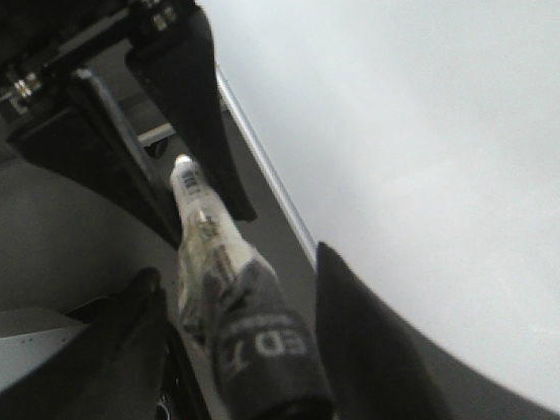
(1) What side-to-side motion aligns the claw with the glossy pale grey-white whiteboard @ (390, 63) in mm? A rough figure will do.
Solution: 109 millimetres to the right
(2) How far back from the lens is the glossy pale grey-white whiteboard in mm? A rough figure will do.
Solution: 364 millimetres
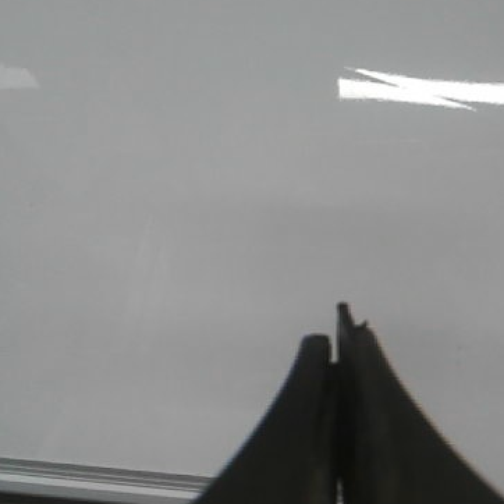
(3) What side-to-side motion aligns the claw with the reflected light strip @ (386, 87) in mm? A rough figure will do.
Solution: 23 millimetres to the right
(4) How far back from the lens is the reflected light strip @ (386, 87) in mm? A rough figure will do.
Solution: 328 millimetres
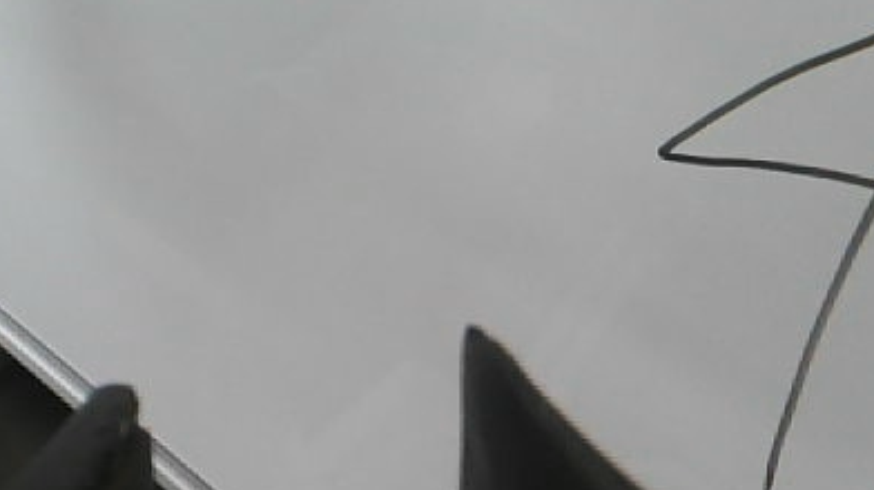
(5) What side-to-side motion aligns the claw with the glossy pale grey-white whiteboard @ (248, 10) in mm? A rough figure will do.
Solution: 23 millimetres to the left
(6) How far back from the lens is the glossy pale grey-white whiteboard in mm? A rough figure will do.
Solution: 467 millimetres
